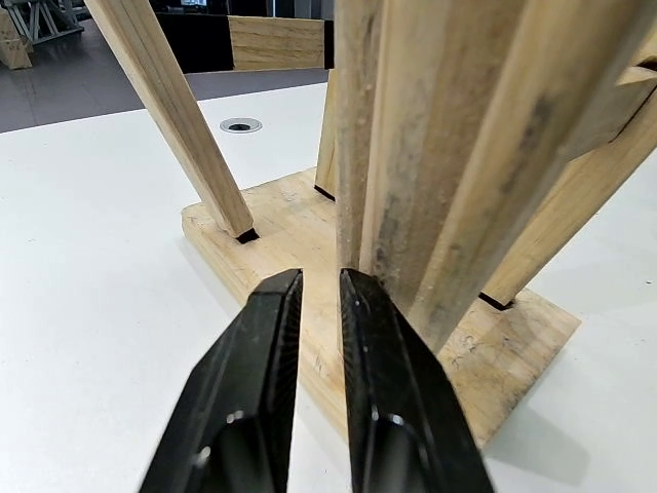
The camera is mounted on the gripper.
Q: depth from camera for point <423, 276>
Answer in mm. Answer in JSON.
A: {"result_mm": 84}
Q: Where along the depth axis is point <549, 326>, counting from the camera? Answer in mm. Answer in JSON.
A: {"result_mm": 174}
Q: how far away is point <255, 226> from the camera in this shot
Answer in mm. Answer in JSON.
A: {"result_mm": 219}
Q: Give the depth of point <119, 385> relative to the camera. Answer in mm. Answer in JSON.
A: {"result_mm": 162}
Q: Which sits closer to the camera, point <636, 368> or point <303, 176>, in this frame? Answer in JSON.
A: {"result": "point <636, 368>"}
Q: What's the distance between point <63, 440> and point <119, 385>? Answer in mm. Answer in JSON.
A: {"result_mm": 30}
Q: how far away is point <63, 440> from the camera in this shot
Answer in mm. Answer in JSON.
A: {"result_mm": 142}
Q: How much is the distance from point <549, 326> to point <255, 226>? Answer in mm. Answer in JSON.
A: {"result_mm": 191}
